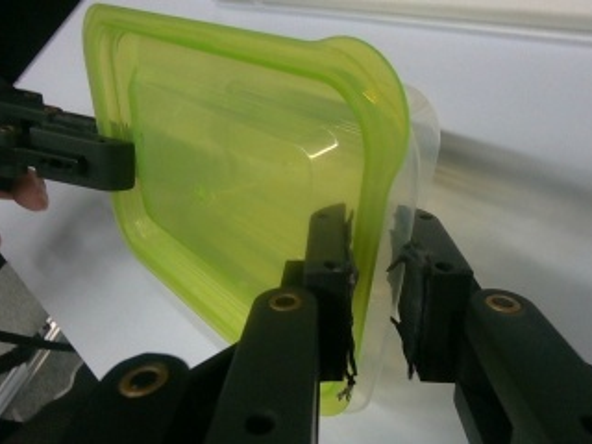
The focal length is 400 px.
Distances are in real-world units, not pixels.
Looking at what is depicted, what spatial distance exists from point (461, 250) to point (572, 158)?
0.06 metres

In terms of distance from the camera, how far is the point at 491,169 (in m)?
0.16

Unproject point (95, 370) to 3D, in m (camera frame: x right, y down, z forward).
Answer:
(-0.111, 0.083, 0.233)

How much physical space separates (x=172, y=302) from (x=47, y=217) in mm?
163

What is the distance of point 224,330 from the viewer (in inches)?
7.41

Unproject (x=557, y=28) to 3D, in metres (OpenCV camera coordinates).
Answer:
(0.115, -0.085, 0.166)

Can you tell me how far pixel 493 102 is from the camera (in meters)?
0.17

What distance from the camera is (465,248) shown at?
15.7 centimetres

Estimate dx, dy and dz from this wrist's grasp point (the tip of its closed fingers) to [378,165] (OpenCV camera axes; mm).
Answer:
(-1, -19, -26)

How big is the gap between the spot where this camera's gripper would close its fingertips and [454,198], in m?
0.08

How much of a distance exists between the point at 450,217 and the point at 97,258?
222 mm

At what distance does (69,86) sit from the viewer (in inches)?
15.38

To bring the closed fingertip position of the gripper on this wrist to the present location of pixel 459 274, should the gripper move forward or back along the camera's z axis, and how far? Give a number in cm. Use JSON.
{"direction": "back", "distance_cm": 3.7}

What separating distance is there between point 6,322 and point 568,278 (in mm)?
2039

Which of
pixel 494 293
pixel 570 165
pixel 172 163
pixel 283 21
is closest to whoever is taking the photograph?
pixel 494 293

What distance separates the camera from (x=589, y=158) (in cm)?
14.6

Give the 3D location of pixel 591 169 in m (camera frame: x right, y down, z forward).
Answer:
(0.113, -0.020, 0.144)

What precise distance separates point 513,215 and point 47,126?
206 millimetres

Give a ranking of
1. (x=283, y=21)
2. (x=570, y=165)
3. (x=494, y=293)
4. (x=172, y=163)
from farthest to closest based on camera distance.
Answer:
(x=283, y=21) → (x=172, y=163) → (x=570, y=165) → (x=494, y=293)

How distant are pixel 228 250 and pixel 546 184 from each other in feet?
0.44

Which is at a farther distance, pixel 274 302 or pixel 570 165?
pixel 570 165

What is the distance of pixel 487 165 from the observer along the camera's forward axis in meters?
0.17

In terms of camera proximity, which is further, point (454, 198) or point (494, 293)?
point (454, 198)

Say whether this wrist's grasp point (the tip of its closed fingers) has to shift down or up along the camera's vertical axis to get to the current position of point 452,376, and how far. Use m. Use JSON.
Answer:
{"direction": "down", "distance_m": 0.025}

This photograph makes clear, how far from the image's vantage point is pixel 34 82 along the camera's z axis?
0.43 m

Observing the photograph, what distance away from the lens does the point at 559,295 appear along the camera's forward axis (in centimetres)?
13.4
